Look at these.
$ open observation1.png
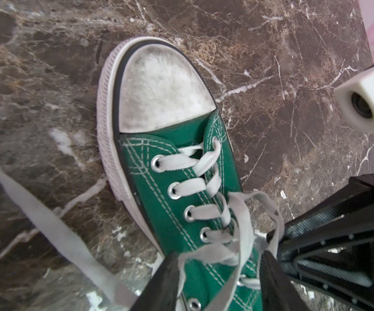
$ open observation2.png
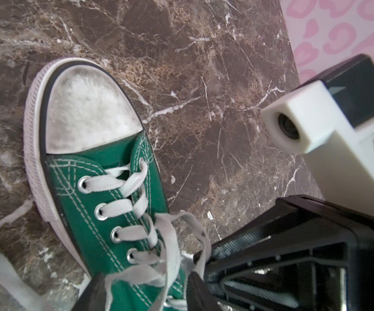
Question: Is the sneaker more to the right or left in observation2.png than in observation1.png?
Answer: Left

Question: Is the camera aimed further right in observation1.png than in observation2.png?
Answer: No

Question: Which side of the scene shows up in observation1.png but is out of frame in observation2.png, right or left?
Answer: Left

